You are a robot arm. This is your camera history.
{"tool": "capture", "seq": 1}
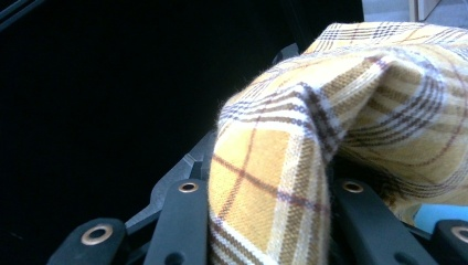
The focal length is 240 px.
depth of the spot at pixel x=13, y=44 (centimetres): 74
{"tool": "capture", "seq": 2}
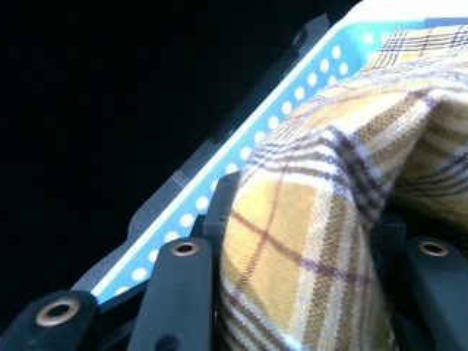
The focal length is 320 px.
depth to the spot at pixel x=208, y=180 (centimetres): 22
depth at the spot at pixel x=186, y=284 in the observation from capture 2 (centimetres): 6
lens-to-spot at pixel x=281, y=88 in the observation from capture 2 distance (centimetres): 23
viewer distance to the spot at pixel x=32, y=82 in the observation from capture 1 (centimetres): 79
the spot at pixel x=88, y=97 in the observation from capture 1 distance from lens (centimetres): 90
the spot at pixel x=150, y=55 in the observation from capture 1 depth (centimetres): 99
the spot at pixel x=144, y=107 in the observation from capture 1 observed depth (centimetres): 104
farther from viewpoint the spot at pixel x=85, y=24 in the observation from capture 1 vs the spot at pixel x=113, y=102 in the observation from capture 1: spot at pixel x=113, y=102 in the observation from capture 1
